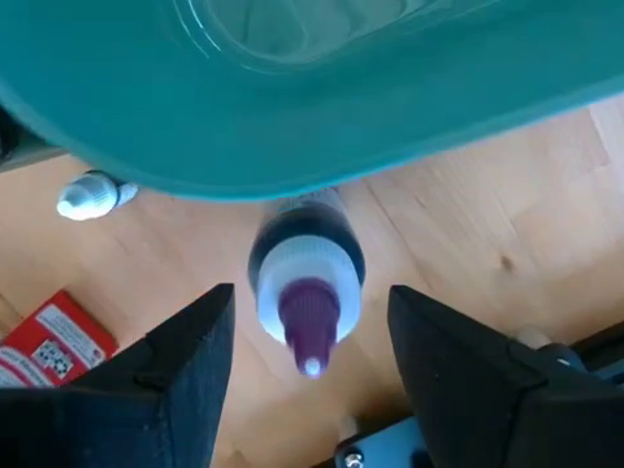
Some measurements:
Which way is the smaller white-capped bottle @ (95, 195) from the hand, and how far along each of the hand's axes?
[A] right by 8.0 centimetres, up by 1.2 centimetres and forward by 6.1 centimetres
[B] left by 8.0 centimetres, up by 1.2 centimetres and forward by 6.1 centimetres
B

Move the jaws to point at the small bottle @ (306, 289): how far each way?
Left by 0.4 centimetres and up by 0.9 centimetres

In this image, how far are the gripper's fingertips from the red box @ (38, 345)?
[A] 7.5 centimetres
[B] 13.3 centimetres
B

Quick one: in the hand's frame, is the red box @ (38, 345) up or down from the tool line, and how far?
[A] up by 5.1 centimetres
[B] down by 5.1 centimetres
B

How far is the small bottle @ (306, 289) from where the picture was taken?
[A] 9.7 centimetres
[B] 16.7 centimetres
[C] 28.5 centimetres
A

